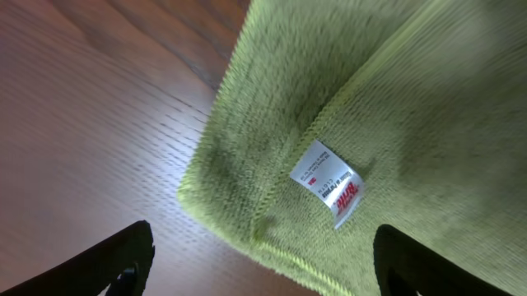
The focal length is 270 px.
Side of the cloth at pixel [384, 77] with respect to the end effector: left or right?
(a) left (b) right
(b) right

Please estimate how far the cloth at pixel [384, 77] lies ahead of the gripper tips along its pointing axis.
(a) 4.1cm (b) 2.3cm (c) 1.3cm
(a) 4.1cm

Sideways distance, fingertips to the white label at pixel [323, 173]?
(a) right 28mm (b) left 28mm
(a) right 28mm

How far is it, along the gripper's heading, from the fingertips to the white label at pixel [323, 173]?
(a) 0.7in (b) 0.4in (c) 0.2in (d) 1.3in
(d) 1.3in

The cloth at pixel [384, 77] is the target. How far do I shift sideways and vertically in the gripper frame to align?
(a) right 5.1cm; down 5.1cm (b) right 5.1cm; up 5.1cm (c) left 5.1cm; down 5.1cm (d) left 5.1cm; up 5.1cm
(b) right 5.1cm; up 5.1cm

